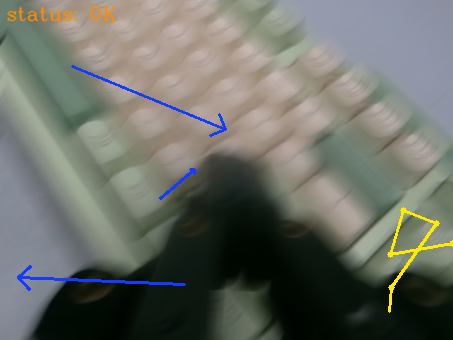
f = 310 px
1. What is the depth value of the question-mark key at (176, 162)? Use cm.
11.0
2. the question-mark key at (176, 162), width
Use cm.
1.6
